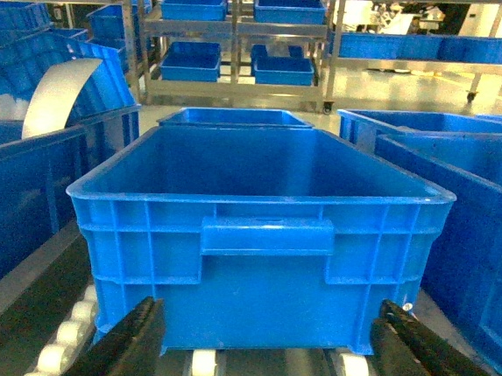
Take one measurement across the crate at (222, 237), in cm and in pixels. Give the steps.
Real size ≈ 29.1 cm
Opposite edges: (83, 234), (431, 243)
Size in the image = √((431 − 83)² + (243 − 234)²) = 348 px
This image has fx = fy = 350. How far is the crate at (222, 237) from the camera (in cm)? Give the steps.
Depth = focal length × real size / size in the image = 350 × 29.1 / 348 = 29.3 cm
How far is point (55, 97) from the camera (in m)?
0.60
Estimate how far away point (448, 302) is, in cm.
39.4
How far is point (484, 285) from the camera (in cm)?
34.0
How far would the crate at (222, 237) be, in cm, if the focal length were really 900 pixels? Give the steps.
Depth = focal length × real size / size in the image = 900 × 29.1 / 348 = 75.3 cm
